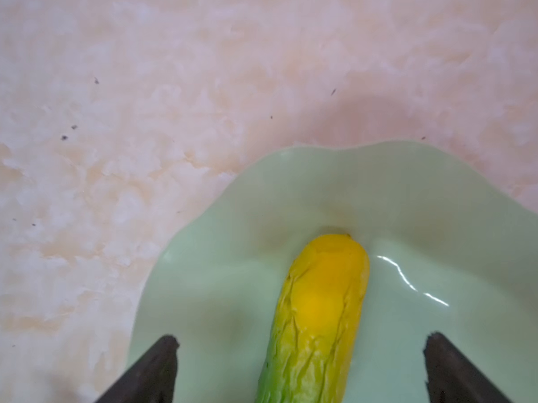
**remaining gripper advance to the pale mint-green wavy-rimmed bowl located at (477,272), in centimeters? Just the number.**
5.4

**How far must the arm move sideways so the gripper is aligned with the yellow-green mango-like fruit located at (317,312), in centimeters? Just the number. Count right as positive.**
+1.1

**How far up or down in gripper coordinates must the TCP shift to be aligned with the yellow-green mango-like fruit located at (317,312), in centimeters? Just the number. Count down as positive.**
+3.5

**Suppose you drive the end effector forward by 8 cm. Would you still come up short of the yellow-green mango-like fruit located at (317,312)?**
No.

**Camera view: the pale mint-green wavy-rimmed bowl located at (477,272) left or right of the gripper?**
right

